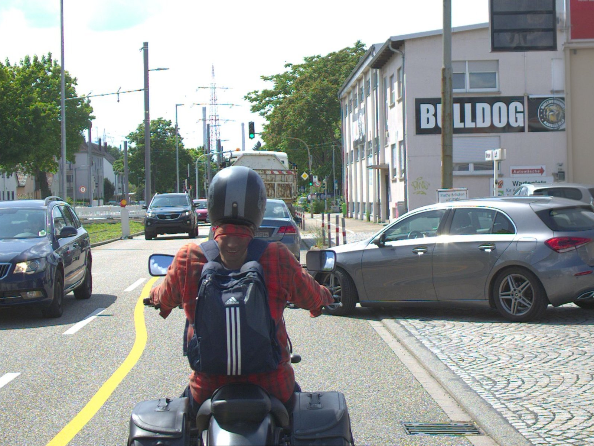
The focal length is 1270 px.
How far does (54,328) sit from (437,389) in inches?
237

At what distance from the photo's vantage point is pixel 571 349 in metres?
12.0

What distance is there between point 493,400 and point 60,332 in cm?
628

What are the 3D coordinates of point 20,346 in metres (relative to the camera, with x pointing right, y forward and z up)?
(-2.84, 13.07, -1.26)

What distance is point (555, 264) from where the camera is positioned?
14085 millimetres

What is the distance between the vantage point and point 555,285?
46.3 feet

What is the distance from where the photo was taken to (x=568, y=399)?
9.35 meters

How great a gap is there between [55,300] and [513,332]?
18.9ft

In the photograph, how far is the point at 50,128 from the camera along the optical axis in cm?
7442

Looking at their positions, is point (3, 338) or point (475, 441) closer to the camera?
point (475, 441)

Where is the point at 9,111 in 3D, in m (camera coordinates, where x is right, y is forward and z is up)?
(-16.66, 73.51, 6.41)

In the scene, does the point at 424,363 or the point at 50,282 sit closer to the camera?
the point at 424,363

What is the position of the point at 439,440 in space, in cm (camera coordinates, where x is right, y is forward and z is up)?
(92, 821, -139)

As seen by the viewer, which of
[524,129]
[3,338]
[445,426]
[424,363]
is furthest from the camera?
[524,129]

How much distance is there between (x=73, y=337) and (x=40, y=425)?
5.11 metres

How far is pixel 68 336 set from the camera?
1396 centimetres

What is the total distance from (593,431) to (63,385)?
14.3ft

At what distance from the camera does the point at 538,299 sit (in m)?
14.3

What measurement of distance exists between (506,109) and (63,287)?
35.8 meters

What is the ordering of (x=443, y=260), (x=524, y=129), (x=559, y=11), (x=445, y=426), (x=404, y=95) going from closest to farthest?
(x=445, y=426) → (x=443, y=260) → (x=559, y=11) → (x=524, y=129) → (x=404, y=95)

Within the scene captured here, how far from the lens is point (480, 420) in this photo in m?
8.89

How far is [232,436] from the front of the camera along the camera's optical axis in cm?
467

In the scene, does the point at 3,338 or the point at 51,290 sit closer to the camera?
the point at 3,338
